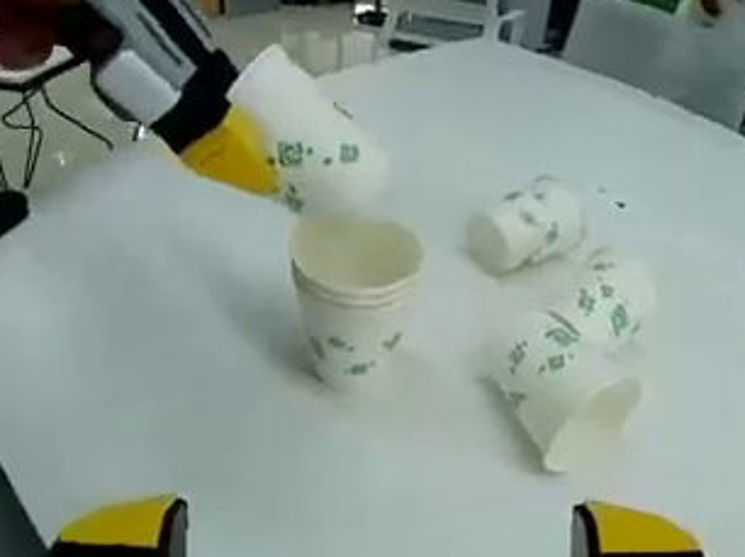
Tip to tip, the white paper cup at (332, 169) measures about 85 millimetres.
